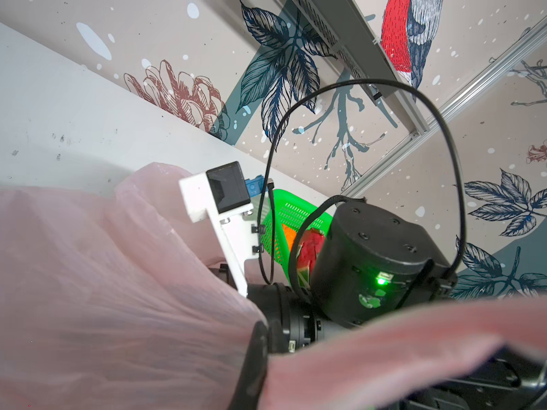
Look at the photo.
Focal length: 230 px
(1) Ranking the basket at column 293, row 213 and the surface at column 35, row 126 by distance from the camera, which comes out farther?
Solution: The basket at column 293, row 213
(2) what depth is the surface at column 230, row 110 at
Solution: 62.1 cm
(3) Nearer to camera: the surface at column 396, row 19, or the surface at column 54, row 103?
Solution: The surface at column 54, row 103
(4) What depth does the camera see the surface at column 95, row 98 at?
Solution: 41.1 cm
